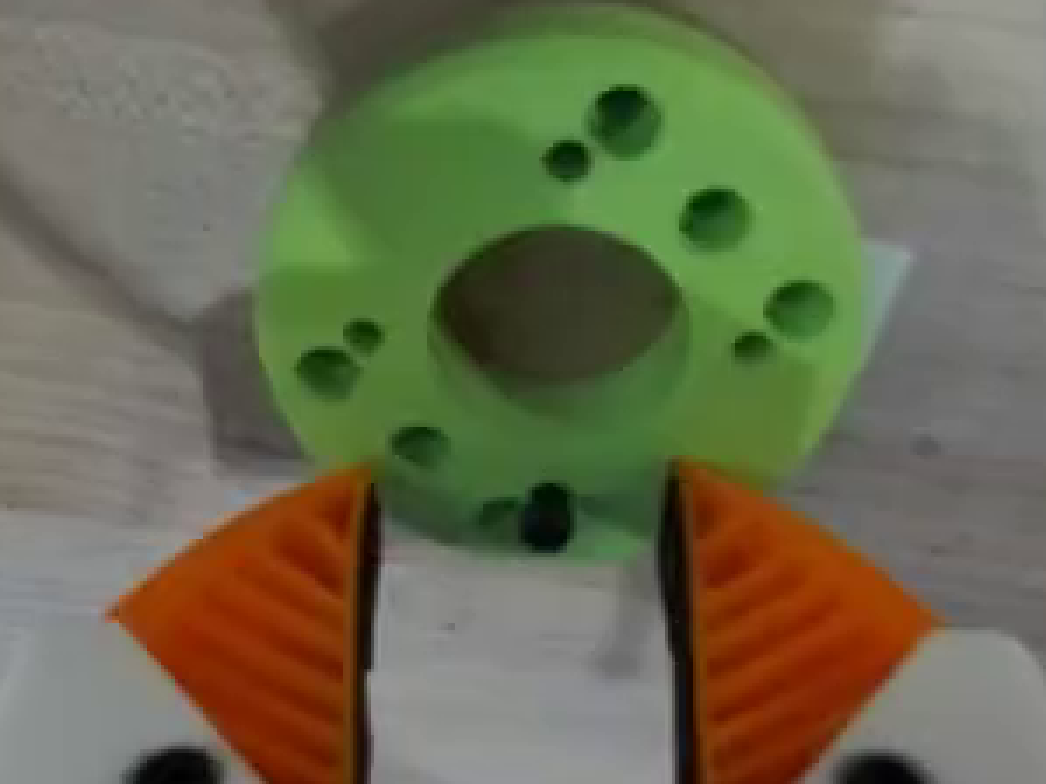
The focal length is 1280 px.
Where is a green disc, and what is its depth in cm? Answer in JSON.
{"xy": [596, 131], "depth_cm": 16.9}
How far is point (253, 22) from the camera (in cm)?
17.9
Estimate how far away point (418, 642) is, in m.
0.25
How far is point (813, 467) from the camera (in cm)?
22.3
